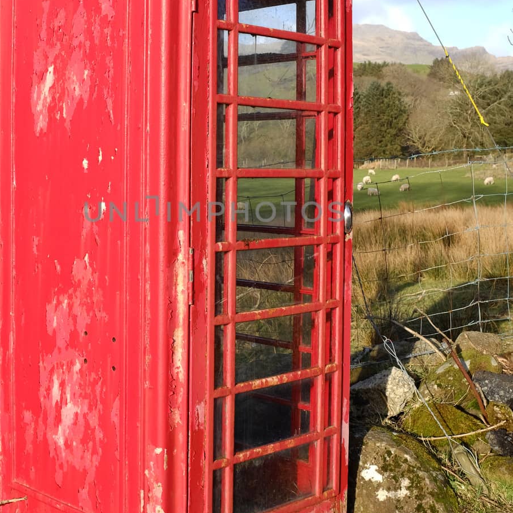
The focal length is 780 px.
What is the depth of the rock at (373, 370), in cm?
562.9
